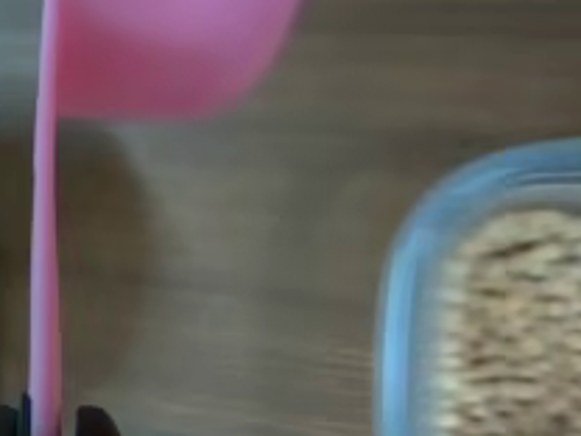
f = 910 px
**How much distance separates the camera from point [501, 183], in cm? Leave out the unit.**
25.7

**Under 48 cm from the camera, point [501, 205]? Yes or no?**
yes

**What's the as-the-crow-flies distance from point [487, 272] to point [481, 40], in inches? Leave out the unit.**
3.6

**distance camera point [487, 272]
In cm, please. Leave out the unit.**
28.6

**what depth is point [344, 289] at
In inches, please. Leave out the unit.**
13.1

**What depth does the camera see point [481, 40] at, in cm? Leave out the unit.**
33.5

